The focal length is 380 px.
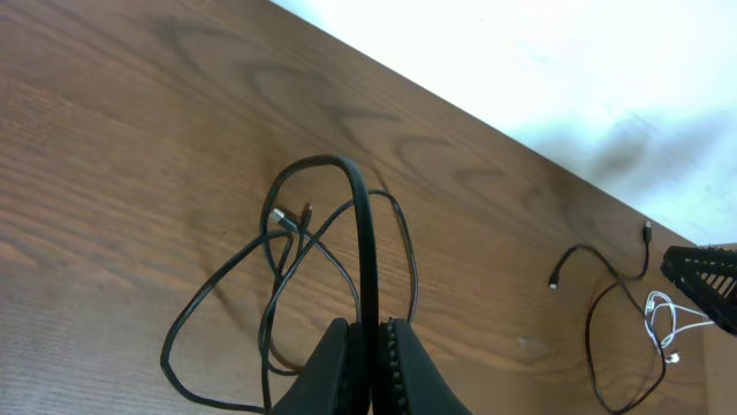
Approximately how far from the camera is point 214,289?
36.1cm

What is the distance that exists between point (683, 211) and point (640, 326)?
9.37 inches

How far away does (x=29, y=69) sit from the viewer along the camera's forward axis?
0.32 meters

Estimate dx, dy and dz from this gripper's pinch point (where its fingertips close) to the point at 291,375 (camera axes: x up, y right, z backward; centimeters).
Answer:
(-13.7, -8.0, -28.5)

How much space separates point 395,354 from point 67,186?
0.37 metres

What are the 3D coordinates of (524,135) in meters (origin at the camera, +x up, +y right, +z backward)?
(0.116, 0.244, -0.595)

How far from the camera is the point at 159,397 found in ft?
1.06

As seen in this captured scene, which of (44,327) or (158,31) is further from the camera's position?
(158,31)

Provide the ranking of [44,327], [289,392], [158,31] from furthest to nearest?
[158,31] > [44,327] > [289,392]

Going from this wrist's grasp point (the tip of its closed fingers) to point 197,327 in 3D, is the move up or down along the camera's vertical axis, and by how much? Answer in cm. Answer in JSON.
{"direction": "down", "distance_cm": 7.8}

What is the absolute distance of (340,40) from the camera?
1.591ft

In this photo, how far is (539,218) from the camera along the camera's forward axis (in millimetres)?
605

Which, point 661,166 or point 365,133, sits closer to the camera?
point 365,133

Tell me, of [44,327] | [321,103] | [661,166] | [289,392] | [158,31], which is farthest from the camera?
[661,166]

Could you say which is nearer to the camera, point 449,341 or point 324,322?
point 324,322

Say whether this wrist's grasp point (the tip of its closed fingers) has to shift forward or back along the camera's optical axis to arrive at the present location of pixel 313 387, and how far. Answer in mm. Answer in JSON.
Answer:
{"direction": "back", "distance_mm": 34}

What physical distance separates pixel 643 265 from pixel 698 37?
0.49 metres

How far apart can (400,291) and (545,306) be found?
0.26 m

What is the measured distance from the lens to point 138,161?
351mm

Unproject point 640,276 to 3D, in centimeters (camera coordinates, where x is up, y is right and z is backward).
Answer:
(-13.0, 51.7, -71.2)

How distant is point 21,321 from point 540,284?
60.9cm

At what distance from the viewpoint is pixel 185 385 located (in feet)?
1.10

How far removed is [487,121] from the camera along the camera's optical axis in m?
0.58

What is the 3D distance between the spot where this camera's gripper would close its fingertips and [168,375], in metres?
0.32

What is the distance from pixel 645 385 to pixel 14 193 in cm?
91.0

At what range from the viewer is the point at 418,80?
52.8 centimetres

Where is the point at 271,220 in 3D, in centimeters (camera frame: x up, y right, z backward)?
(-1.3, -10.7, -39.9)
